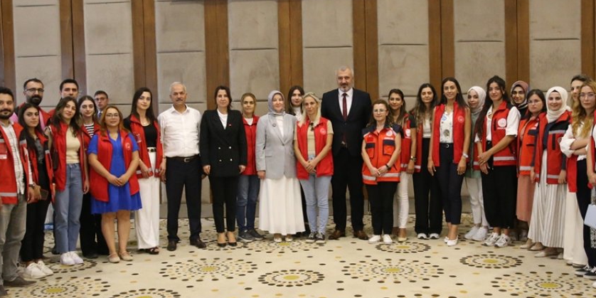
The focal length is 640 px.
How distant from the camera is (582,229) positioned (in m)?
4.61

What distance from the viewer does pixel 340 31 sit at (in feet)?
25.9

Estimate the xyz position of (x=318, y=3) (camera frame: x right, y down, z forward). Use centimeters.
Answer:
(26, -179, 788)

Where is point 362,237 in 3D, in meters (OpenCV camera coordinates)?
(0.61, 0.84, 6.03)

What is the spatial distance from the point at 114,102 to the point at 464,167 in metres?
4.53

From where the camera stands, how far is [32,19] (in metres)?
8.04

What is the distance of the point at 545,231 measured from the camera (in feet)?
16.5

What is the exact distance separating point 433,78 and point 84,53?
4.34m

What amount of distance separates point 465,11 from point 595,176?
420 cm

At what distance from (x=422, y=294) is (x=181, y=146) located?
2.64 metres

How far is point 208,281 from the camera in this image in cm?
458

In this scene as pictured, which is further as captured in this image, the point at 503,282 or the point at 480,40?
the point at 480,40

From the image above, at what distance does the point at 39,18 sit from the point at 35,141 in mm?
3889

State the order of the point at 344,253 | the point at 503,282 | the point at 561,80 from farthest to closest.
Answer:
the point at 561,80 > the point at 344,253 > the point at 503,282

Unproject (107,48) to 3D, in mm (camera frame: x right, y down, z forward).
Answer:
(-2367, -1246, 7979)

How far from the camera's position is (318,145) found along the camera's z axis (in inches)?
232

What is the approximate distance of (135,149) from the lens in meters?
5.41

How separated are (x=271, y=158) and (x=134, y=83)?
2.91 metres

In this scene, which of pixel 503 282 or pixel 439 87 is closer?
pixel 503 282

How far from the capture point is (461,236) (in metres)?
6.03

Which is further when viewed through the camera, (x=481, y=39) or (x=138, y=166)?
(x=481, y=39)

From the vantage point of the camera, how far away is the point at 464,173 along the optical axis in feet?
19.3

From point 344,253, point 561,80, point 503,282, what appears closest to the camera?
point 503,282
